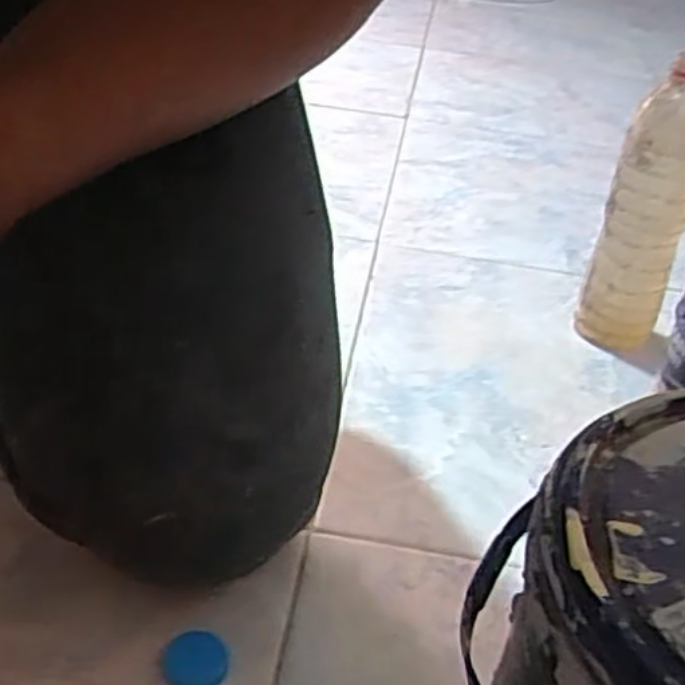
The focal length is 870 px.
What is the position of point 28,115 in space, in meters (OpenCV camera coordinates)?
(-0.101, -0.073, 0.285)

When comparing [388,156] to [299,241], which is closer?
[299,241]

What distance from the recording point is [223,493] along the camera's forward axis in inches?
14.34

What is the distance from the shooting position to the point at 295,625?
0.435 metres

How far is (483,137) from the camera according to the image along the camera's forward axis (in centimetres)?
110.3

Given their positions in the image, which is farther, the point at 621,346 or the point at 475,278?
the point at 475,278

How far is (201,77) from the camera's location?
344 millimetres

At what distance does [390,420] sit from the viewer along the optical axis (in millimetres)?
591

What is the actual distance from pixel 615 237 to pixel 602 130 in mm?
552

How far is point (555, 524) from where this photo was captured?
22.8 cm

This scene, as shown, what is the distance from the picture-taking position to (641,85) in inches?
55.31

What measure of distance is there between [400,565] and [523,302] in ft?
1.121

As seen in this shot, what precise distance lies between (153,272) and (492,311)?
1.384ft

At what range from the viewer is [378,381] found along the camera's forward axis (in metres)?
0.630

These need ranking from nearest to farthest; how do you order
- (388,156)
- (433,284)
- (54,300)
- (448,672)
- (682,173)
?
(54,300), (448,672), (682,173), (433,284), (388,156)

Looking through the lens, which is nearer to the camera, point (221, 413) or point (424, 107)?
point (221, 413)

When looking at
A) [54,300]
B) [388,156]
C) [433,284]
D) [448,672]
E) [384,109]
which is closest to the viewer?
[54,300]

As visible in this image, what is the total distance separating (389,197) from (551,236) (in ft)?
0.603

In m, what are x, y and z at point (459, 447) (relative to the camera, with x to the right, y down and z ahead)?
(0.076, 0.068, 0.568)

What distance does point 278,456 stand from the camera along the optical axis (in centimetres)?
38.2

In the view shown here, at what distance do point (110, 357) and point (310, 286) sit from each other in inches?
4.57

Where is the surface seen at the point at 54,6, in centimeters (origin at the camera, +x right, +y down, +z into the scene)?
(-10.9, -12.7, 33.6)

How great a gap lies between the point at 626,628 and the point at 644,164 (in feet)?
1.590
